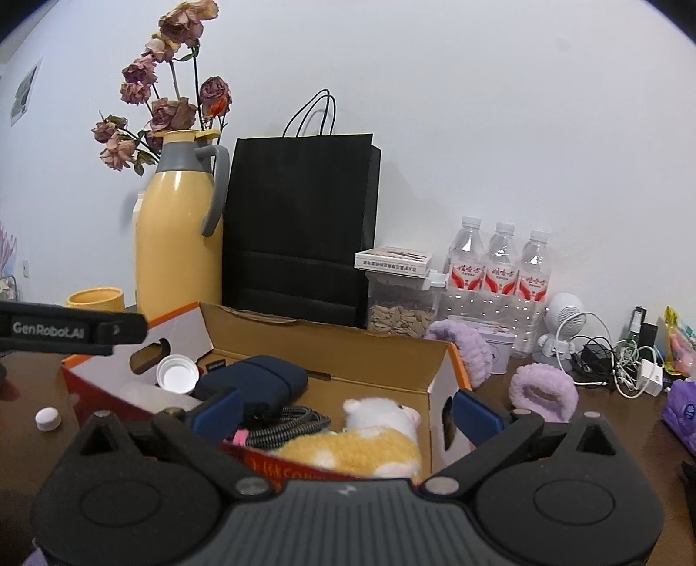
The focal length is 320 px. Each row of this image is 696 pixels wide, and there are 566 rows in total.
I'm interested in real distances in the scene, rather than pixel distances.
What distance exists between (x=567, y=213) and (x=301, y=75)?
1.892ft

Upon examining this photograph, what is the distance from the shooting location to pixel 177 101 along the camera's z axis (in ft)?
1.263

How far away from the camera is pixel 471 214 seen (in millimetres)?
521

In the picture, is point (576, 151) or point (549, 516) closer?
point (549, 516)

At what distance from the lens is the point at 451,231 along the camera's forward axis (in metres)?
0.538

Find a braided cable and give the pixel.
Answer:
[287,422]

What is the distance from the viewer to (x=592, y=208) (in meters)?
0.455

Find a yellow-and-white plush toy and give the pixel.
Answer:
[370, 439]

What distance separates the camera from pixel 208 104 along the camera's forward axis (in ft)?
1.277

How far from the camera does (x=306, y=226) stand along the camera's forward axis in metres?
0.484

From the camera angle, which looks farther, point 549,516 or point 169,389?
point 169,389

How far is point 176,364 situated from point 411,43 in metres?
0.655

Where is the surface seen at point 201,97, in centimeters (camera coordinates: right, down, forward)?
(-23.0, -33.7, 38.3)

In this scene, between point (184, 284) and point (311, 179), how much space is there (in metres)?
0.245

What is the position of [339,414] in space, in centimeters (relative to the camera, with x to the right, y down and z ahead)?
(-1.0, 10.3, 32.1)

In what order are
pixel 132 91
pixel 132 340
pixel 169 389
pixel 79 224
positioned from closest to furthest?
1. pixel 132 340
2. pixel 169 389
3. pixel 132 91
4. pixel 79 224

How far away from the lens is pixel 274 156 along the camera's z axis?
47.5 cm

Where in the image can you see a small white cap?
(46, 419)

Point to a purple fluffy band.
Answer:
(544, 393)

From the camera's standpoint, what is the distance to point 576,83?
0.388 m

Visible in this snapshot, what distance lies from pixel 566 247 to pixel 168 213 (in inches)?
25.67
